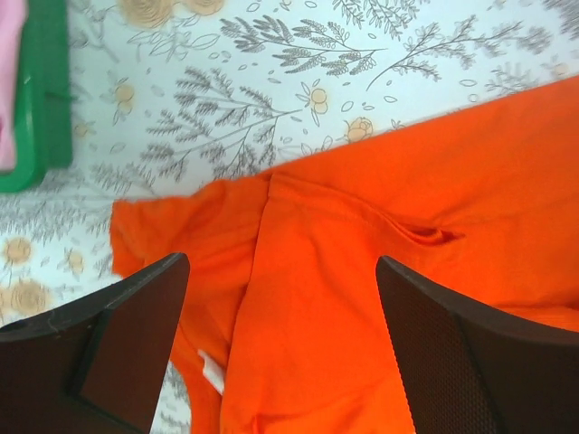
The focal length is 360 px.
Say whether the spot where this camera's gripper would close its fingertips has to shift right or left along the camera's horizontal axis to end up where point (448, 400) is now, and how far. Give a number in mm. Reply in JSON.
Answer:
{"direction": "right", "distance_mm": 41}

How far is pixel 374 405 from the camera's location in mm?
270

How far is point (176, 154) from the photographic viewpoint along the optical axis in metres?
0.258

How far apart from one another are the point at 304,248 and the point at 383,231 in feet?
0.189

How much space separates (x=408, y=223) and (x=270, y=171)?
0.105 meters

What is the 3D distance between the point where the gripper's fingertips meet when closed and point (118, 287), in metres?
0.065

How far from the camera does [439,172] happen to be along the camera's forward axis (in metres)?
0.248

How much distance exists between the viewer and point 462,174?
0.249m

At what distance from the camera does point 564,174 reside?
0.251 metres

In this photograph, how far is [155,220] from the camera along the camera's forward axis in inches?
8.97

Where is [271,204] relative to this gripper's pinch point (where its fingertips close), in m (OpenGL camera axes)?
(-0.006, 0.029, -0.096)

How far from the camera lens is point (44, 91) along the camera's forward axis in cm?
20.7

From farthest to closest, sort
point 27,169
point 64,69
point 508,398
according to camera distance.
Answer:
1. point 64,69
2. point 27,169
3. point 508,398

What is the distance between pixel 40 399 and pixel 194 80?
22.9 centimetres

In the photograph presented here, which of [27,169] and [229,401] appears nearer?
[27,169]

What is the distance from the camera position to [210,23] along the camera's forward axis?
244 mm

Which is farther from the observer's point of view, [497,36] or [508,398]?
[497,36]

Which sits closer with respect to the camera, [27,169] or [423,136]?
[27,169]

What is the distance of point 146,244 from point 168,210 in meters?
0.027

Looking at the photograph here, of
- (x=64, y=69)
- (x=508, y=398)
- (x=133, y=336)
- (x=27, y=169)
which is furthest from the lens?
(x=64, y=69)

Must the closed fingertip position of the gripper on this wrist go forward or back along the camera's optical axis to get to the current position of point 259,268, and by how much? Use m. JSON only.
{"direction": "forward", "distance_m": 0.100}

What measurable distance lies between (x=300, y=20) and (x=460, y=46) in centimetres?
11.2

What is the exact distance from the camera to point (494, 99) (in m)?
0.248

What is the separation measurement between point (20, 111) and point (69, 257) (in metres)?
0.120

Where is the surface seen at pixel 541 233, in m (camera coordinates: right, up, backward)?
(0.193, -0.010, -0.261)

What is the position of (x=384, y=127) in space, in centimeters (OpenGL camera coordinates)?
(7.3, 6.7, -25.3)

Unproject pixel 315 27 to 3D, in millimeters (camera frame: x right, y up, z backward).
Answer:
(23, 133, -243)
